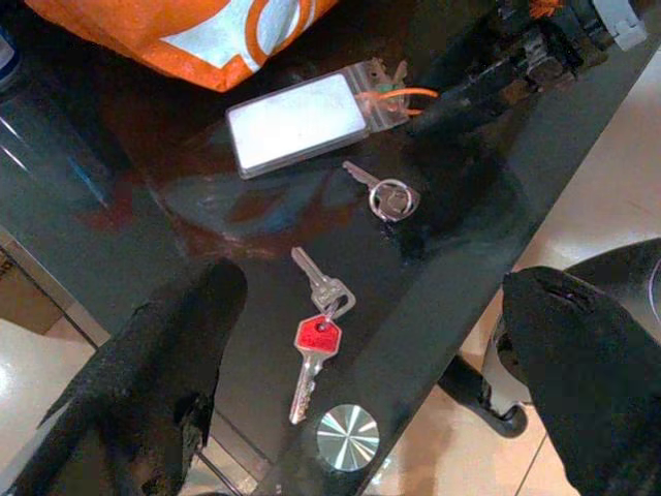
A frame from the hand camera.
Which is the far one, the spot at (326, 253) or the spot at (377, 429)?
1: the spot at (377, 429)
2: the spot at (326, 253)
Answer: 2
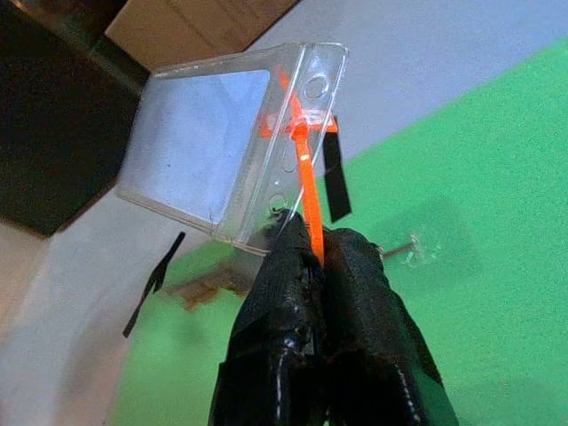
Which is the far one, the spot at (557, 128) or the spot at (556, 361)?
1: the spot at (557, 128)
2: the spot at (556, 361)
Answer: 1
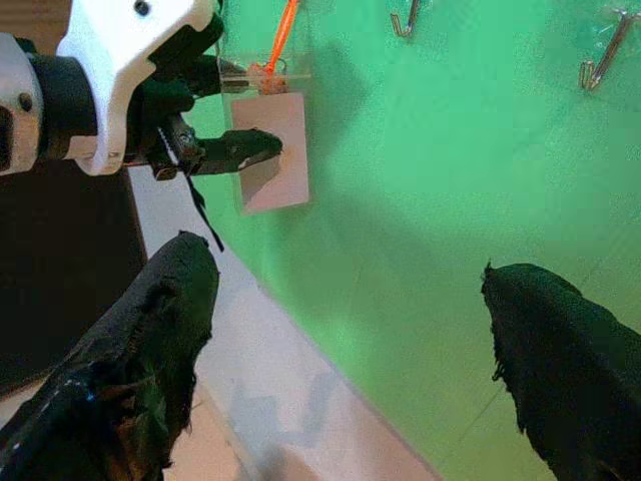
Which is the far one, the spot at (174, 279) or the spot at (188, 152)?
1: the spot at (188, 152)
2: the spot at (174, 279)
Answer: 1
